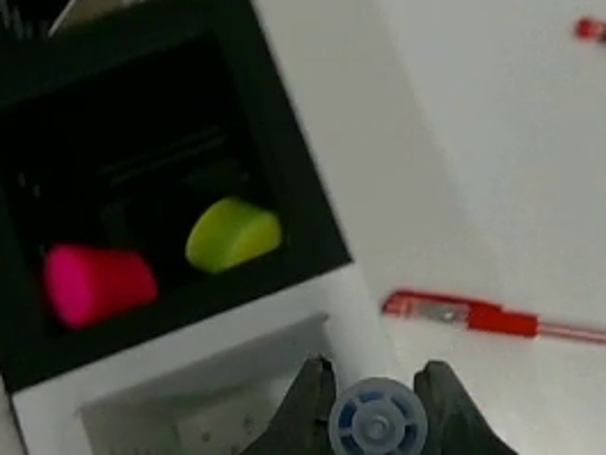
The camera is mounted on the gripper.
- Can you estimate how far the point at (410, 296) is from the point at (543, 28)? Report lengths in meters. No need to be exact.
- Around 0.14 meters, point to point.
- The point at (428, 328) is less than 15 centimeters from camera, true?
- nope
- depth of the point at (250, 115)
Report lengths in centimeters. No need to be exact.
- That's 28 centimeters.
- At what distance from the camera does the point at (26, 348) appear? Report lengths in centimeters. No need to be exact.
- It's roughly 27 centimeters from the lens.
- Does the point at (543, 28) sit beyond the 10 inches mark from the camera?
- yep
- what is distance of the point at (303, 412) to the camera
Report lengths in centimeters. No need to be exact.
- Roughly 12 centimeters from the viewpoint.
